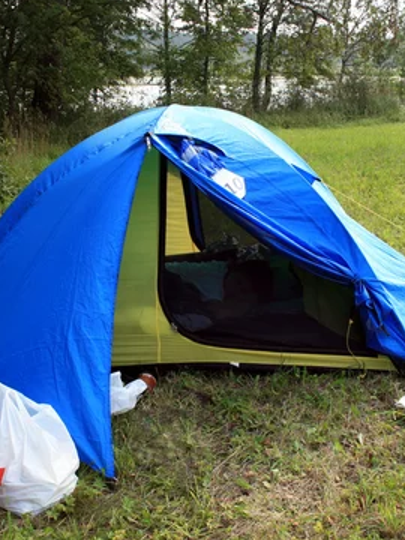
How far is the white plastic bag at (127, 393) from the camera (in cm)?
256.8
